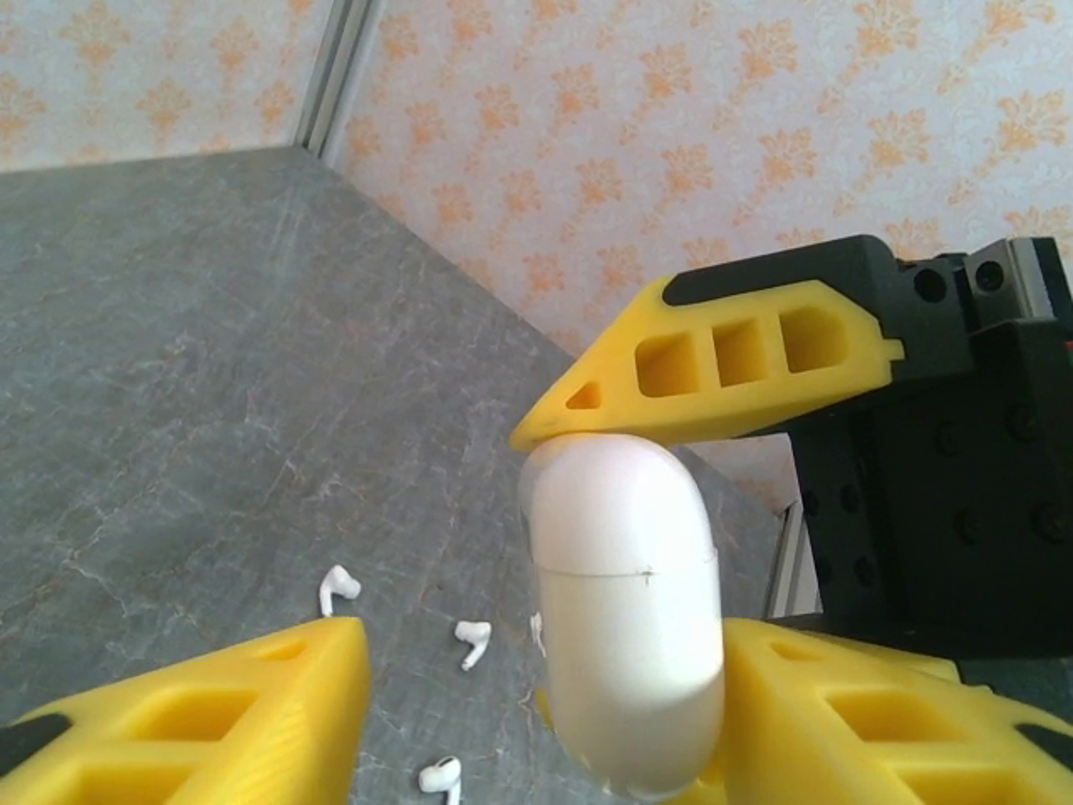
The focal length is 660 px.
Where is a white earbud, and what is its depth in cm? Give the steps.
Position in the image: (441, 779)
Edges: (418, 780), (460, 780)
Apparent size = 460 − 418 = 42 px
Real size ≈ 2.2 cm
Depth = focal length × real size / apparent size = 660 × 2.2 / 42 = 34.6 cm
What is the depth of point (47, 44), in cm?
51.3
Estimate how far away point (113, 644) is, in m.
0.323
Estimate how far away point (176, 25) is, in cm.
59.1
